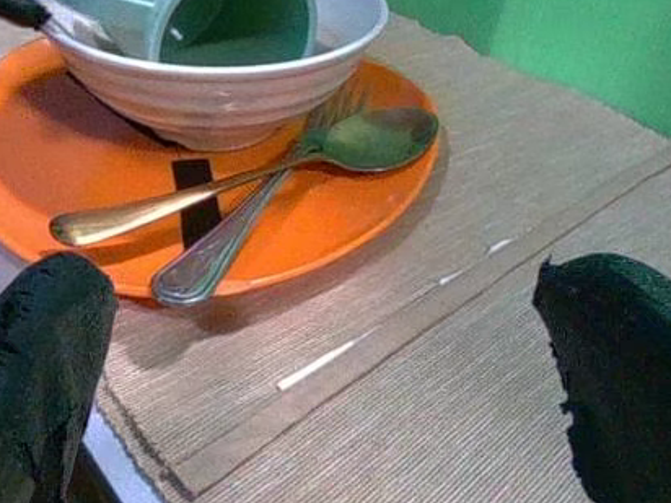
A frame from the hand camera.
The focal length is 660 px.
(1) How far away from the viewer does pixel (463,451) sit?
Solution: Maybe 21.5 centimeters.
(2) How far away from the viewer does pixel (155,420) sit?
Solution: Maybe 20.5 centimeters.
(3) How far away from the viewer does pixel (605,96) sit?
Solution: Maybe 39.9 centimeters.
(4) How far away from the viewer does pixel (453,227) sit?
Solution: Maybe 29.9 centimeters.
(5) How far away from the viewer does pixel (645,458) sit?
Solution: Maybe 7.8 centimeters.
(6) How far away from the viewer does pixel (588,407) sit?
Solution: Maybe 8.9 centimeters.
